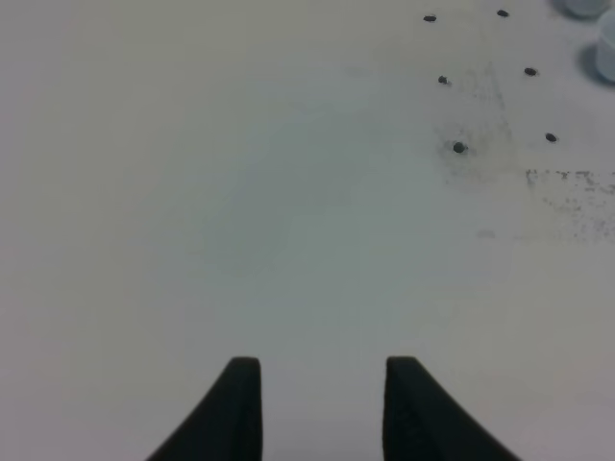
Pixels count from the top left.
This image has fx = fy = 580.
**Identify the one closer to the camera: the spot at (353, 292) or the spot at (210, 411).**
the spot at (210, 411)

**Okay, the spot at (553, 60) versus the spot at (572, 361): which one's closer to the camera?**
the spot at (572, 361)

**Which one is more distant from the lens: the spot at (477, 214) or the spot at (440, 75)?**
the spot at (440, 75)

**How far does the camera sit from the spot at (390, 326)?**
13.9in

**Taking depth into account, what's the distance between the spot at (477, 214) and the spot at (390, 326)?**
4.3in

**What distance is there between the spot at (210, 411) and the spot at (553, 60)?**
19.4in

